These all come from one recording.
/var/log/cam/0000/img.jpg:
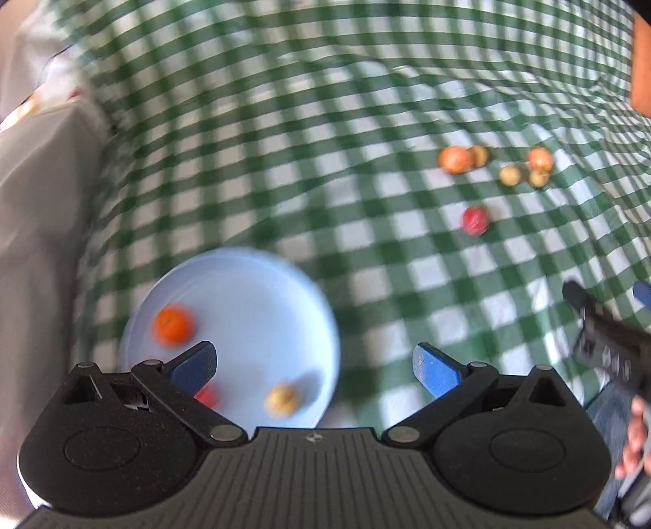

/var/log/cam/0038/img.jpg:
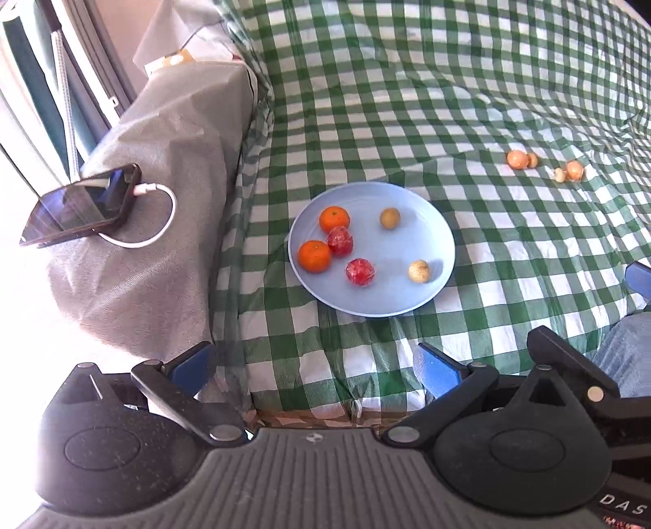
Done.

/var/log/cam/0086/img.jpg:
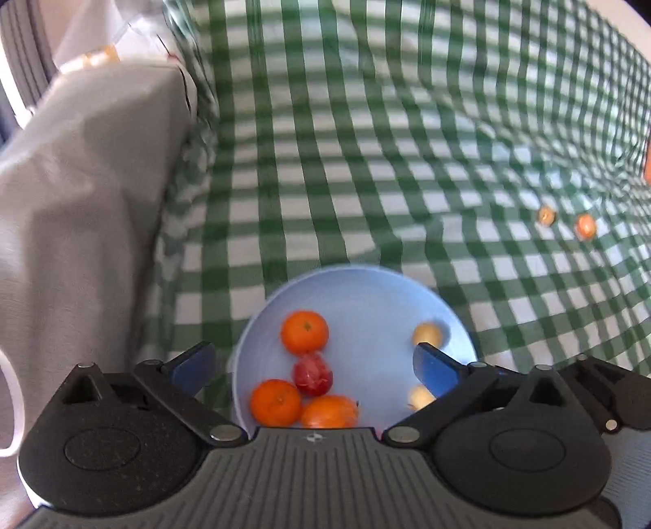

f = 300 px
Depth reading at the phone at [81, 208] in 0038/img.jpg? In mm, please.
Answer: 222 mm
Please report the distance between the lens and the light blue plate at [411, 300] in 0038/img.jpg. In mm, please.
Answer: 315 mm
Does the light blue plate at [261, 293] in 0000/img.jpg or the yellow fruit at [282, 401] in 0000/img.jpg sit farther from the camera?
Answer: The light blue plate
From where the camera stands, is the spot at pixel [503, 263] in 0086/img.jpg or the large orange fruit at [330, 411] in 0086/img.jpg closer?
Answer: The large orange fruit at [330, 411] in 0086/img.jpg
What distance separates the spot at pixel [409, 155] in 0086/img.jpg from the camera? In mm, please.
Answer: 413 mm
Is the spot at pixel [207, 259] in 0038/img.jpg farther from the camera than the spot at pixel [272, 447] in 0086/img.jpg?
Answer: Yes
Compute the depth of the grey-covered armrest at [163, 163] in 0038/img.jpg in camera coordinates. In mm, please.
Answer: 281 mm
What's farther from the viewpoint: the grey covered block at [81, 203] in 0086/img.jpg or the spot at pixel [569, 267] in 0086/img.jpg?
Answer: The spot at pixel [569, 267] in 0086/img.jpg
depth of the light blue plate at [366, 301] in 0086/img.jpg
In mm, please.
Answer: 268 mm
